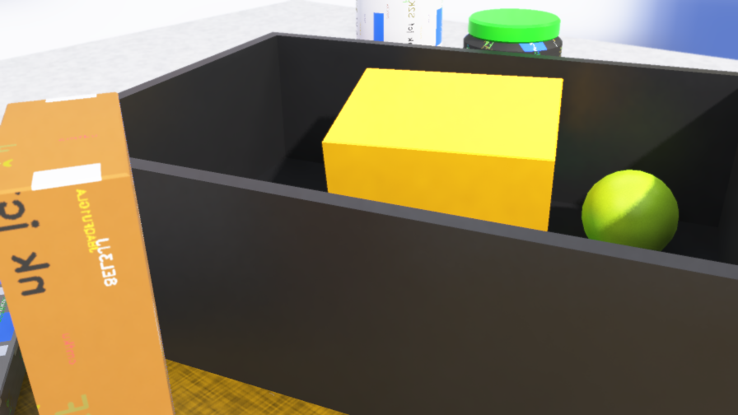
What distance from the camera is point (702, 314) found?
0.261 metres

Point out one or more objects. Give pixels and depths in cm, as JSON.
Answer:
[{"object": "box", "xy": [449, 144], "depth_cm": 44.0}]

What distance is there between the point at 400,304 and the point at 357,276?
0.93 inches

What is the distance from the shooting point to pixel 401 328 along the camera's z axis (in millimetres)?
323

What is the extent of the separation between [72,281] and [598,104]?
43.2 cm

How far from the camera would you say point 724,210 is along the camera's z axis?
1.674 ft

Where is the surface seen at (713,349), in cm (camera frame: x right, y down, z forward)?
(13.1, 5.4, 26.5)

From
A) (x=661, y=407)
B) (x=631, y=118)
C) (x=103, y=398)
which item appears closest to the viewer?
(x=103, y=398)

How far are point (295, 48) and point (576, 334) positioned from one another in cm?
41.1

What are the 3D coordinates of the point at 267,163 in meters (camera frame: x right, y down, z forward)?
(-0.093, -0.040, 0.641)

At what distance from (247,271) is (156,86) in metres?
0.200

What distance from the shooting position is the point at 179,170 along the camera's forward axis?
13.63 inches

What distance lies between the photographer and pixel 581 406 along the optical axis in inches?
11.81

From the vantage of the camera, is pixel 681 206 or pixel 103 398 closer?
pixel 103 398

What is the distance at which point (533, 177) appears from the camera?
16.87 inches

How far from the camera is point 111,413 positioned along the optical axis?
22.2 centimetres

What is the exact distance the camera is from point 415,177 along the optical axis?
1.481 ft

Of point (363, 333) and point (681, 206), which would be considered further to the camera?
point (681, 206)
